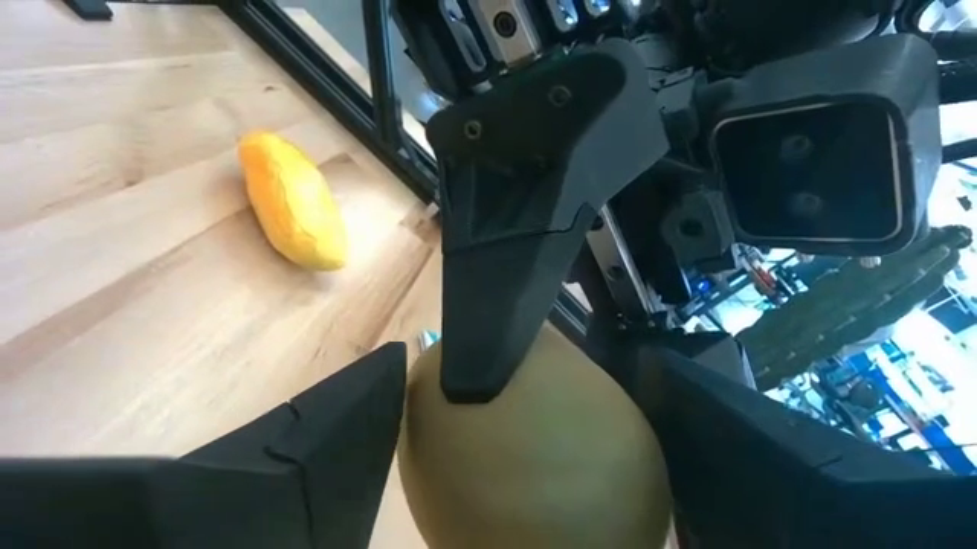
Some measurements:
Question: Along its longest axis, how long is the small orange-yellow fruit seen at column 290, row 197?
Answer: 11.4 cm

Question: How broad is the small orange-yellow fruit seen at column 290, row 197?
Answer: 5.4 cm

